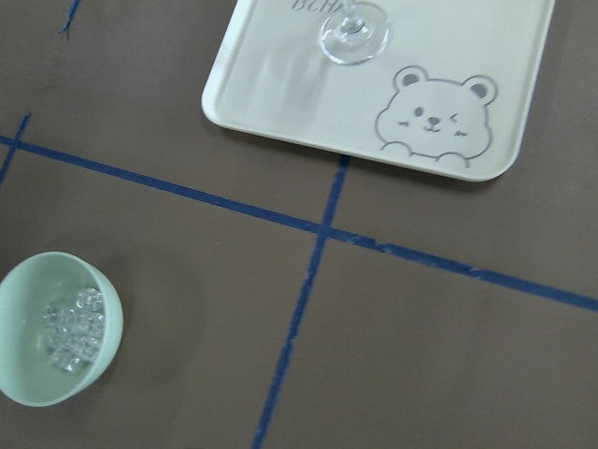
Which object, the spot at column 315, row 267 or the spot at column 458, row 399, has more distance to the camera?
the spot at column 315, row 267
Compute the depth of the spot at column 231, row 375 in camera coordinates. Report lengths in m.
about 0.39 meters
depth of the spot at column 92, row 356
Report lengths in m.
about 0.42 meters
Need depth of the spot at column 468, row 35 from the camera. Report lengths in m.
about 0.41 meters
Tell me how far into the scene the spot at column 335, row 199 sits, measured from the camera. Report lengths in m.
about 0.40 meters
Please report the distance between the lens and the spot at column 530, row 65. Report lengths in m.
about 0.38 meters
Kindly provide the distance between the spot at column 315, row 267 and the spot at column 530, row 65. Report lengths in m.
about 0.26 meters
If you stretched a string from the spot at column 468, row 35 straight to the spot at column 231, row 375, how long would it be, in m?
about 0.38 meters
